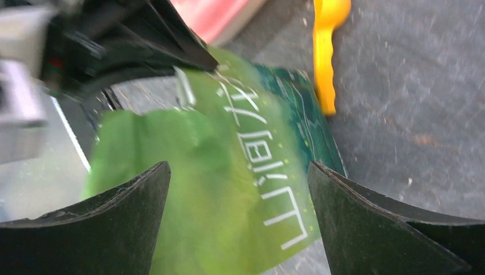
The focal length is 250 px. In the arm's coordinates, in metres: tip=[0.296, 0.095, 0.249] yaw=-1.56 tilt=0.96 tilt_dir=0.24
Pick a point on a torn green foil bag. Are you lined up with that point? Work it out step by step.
Torn green foil bag: at (238, 142)
Where the gripper would land if it went straight down: (256, 162)
Error right in the picture: about -0.013 m
Error up in the picture: about 0.016 m
Picture right, in the arm's axes = (cos(yaw), sin(yaw)) = (cos(-1.56), sin(-1.56)) = (0.011, -1.000)
Picture up, in the arm's axes = (-sin(yaw), cos(yaw)) = (1.000, 0.011)
Move = error right * picture right + error up * picture up = -0.013 * (0.011, -1.000) + 0.016 * (1.000, 0.011) = (0.016, 0.013) m
Goal = tip + move = (0.296, 0.095) + (0.016, 0.013) = (0.312, 0.108) m
Distance to move = sqrt(0.016^2 + 0.013^2) = 0.021 m
Lined up (within 0.02 m)? 0.021 >= 0.02, so no
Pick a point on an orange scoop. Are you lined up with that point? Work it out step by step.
Orange scoop: at (325, 14)
Where the gripper would land if it went straight down: (256, 162)
Error right in the picture: about 0.058 m
Error up in the picture: about 0.180 m
Picture right, in the arm's axes = (cos(yaw), sin(yaw)) = (cos(-1.56), sin(-1.56)) = (0.011, -1.000)
Picture up, in the arm's axes = (-sin(yaw), cos(yaw)) = (1.000, 0.011)
Move = error right * picture right + error up * picture up = 0.058 * (0.011, -1.000) + 0.180 * (1.000, 0.011) = (0.181, -0.056) m
Goal = tip + move = (0.296, 0.095) + (0.181, -0.056) = (0.477, 0.039) m
Distance to move = sqrt(0.181^2 + (-0.056)^2) = 0.189 m
Lined up (within 0.02 m)? 0.189 >= 0.02, so no
